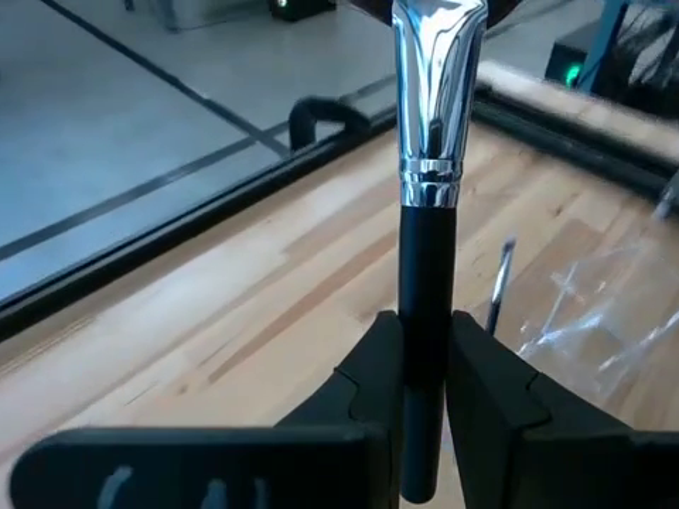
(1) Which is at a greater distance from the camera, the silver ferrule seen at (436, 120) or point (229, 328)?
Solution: From the camera's viewpoint, the farther of the silver ferrule seen at (436, 120) and point (229, 328) is point (229, 328).
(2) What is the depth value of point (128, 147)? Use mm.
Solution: Relative to the camera, point (128, 147) sits at a depth of 2198mm.
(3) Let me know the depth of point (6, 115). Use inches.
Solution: In this image, the depth of point (6, 115) is roughly 95.4in.
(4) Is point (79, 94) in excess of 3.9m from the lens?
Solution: No
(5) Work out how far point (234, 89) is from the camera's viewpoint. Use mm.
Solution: In camera coordinates, point (234, 89) has a depth of 2611mm.
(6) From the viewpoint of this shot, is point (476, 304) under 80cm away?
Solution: Yes
